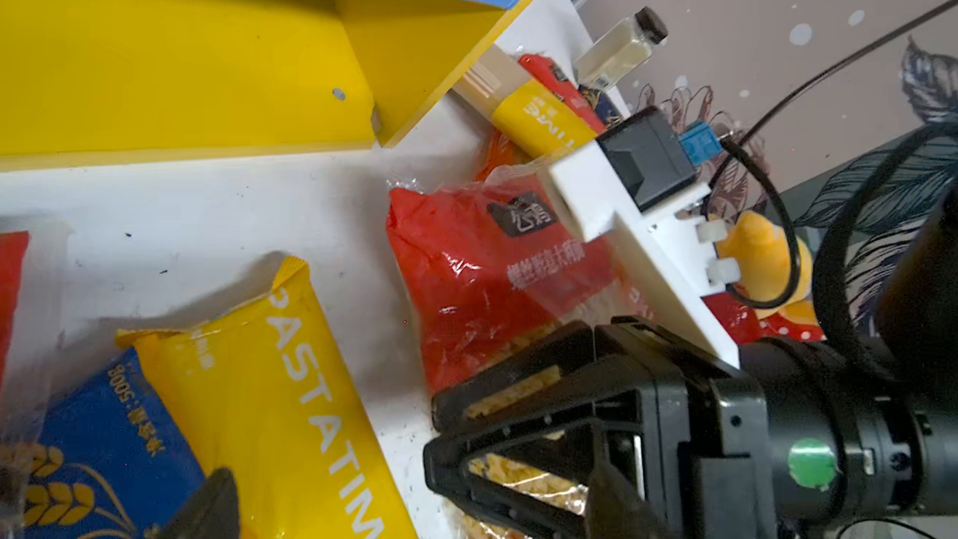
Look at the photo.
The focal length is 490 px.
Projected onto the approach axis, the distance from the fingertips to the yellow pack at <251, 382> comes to 9 cm.
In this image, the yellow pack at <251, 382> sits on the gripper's left.
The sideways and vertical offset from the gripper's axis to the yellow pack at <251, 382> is 7 cm to the left and 7 cm down.
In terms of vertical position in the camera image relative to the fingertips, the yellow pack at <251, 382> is further up.
